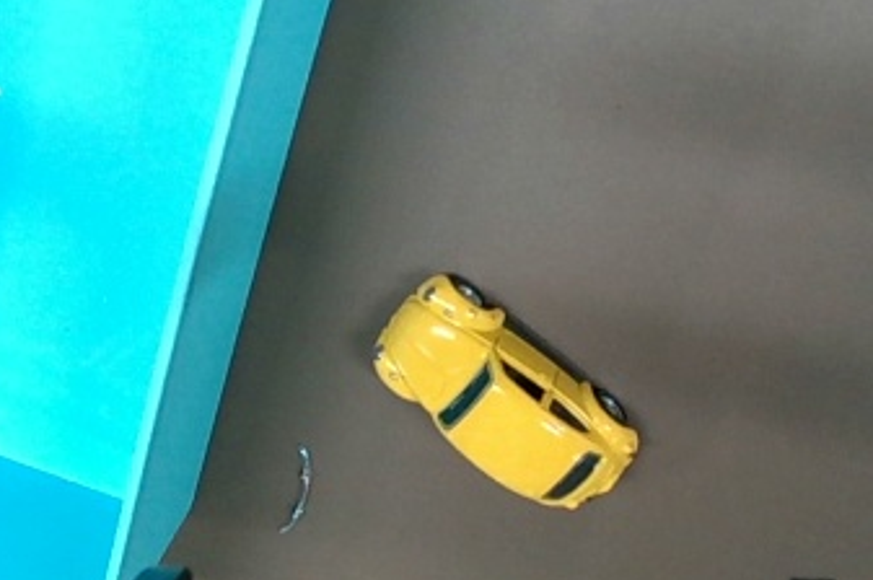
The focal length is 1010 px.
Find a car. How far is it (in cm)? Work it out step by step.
Pixel: (550, 436)
Edges: (397, 314), (612, 484)
Size in pixels = sqrt((612 - 397)^2 + (484 - 314)^2) = 274 px
True size: about 10.6 cm
Distance = focal length * true size / size in pixels = 1010 * 10.6 / 274 = 39.1 cm
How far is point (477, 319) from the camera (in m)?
0.38
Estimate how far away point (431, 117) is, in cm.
37.3
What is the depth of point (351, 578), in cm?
43.9
